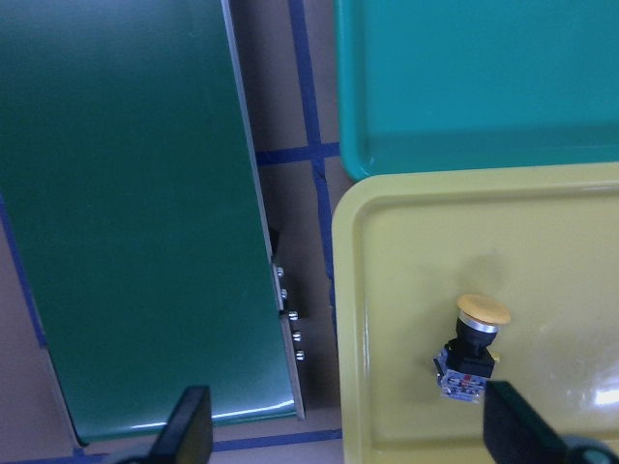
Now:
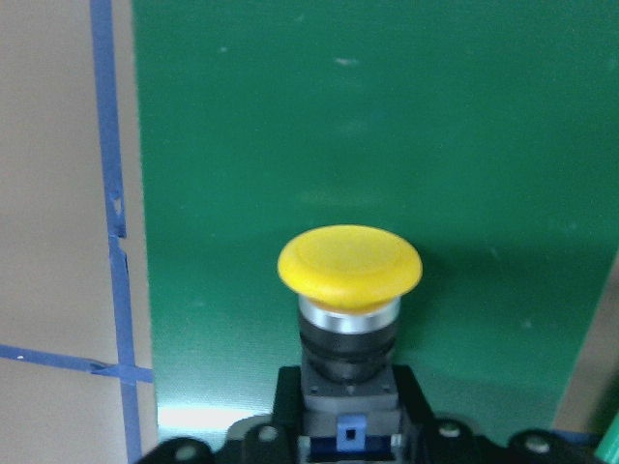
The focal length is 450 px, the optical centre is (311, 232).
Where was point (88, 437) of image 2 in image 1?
out of view
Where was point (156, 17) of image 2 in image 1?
out of view
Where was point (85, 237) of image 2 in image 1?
out of view
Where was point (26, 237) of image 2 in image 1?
out of view
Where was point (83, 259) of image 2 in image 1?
out of view
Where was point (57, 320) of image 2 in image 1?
out of view
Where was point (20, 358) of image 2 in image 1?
out of view
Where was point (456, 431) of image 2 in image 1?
on the gripper
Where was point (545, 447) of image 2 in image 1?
on the gripper
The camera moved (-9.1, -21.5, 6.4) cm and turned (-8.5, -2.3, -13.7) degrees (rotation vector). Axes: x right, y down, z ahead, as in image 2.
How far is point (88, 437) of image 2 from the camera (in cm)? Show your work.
In image 1: out of view, so can't triangulate
Depth: about 29.0 cm
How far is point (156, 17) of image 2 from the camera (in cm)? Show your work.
In image 1: out of view, so can't triangulate
Depth: about 12.5 cm
